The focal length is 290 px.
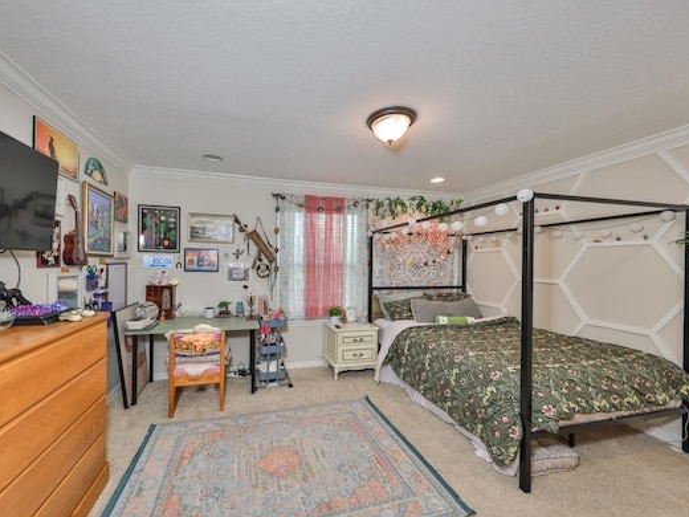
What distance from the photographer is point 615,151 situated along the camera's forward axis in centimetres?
298

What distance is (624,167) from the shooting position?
2.98 meters

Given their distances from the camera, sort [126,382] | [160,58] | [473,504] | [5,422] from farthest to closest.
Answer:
1. [126,382]
2. [473,504]
3. [160,58]
4. [5,422]

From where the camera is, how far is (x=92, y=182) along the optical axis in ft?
7.74

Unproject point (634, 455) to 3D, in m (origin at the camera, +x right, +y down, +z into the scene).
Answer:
(2.12, 1.46, 2.41)

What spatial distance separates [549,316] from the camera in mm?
3557

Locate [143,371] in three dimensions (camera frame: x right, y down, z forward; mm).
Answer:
(-2265, 1265, 3024)

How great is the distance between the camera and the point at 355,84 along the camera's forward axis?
5.70ft

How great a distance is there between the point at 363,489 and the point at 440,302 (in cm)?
256

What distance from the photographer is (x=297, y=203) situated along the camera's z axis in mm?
3769

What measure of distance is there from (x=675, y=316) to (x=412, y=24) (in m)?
3.07

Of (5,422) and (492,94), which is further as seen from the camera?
(492,94)

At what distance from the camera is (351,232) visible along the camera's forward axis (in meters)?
4.07

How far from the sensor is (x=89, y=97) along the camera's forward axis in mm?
1759

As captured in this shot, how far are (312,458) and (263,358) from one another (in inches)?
58.2

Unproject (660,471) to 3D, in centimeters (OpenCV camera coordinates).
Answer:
(213, 146, 225)

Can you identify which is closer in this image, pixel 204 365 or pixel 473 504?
pixel 473 504

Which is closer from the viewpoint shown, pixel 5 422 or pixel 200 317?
pixel 5 422

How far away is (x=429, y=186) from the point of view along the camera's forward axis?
4.17 m

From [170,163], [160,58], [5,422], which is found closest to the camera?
[5,422]

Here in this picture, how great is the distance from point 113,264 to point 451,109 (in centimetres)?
329

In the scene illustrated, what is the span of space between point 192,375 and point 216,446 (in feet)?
2.18

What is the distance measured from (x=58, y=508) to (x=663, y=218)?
172 inches
